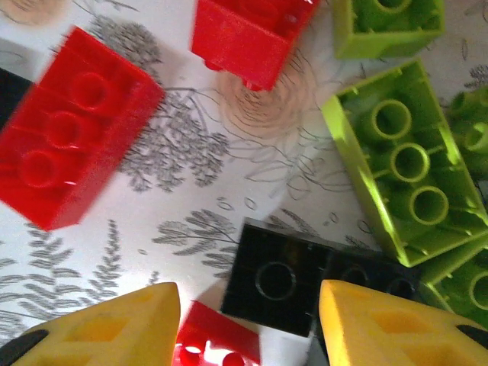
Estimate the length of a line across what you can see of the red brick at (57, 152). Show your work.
Real size ≈ 6.3 cm
Endpoints: (17, 211), (122, 57)
Apparent size = √((122 - 17)² + (211 - 57)²) = 186 px
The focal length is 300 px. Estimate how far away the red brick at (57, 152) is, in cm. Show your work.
Depth = focal length · real size / apparent size = 300 · 6.3 / 186 = 10.2 cm
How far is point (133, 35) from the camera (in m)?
0.122
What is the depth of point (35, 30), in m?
0.122
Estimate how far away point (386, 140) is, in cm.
10.2
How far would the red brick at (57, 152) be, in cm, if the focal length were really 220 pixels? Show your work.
Depth = focal length · real size / apparent size = 220 · 6.3 / 186 = 7.5 cm
